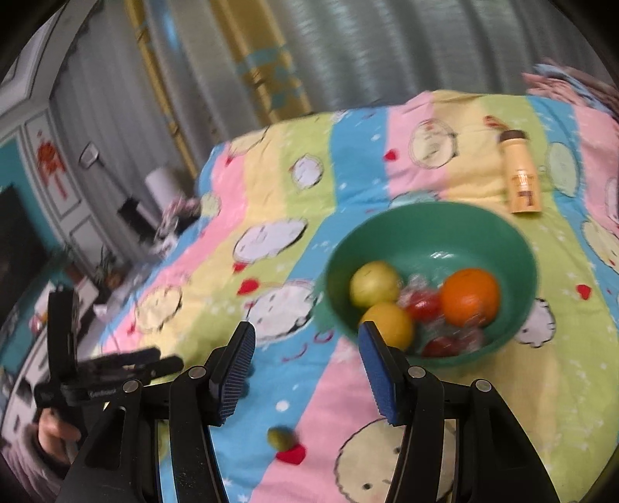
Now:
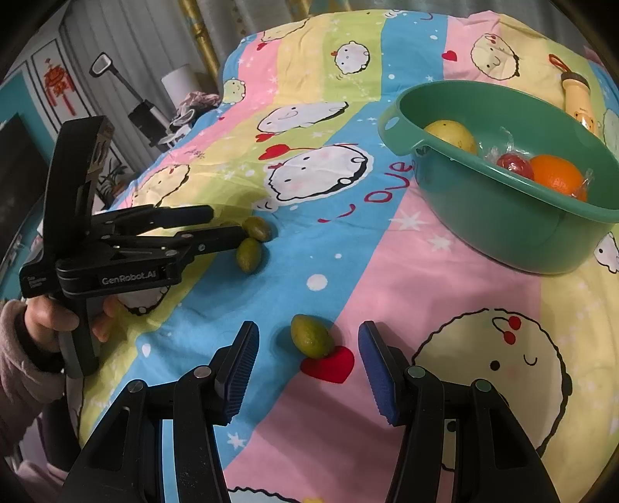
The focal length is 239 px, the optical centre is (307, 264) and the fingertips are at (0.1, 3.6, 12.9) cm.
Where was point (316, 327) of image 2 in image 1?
[281, 435]
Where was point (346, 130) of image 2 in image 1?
[303, 262]
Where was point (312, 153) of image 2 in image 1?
[276, 292]
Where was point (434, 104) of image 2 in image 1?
[366, 242]
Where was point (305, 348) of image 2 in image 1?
[276, 446]
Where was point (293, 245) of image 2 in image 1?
[266, 380]
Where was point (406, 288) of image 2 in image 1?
[338, 406]
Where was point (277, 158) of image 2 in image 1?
[251, 294]
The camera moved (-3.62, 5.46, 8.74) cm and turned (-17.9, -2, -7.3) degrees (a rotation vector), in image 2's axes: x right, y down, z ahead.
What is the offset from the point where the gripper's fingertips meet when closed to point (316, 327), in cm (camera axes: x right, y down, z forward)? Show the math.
Same point in image 1: (281, 435)
Lens distortion: too large to triangulate
Depth ≈ 12.1 cm
Right of the camera = (x - centre x) · depth / focal length = (316 - 307) · 12.1 / 239 = 0.5 cm
Down from the camera = (y - centre y) · depth / focal length = (327 - 264) · 12.1 / 239 = 3.2 cm
Offset = (right, down, depth) - fingertips = (0.5, 3.2, 12.1) - (0.1, 3.6, 12.9) = (0.4, -0.4, -0.8) cm
Would the fingertips close on that exact spot? yes
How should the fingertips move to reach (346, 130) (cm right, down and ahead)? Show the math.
Same point in image 1: (303, 262)
Lens distortion: too large to triangulate
Depth ≈ 27.7 cm
Right of the camera ≈ 5.1 cm
Down from the camera ≈ -17.6 cm
Offset = (right, down, depth) - fingertips = (5.1, -17.6, 27.7) - (0.1, 3.6, 12.9) = (5.0, -21.2, 14.8) cm
Would the fingertips close on that exact spot? no
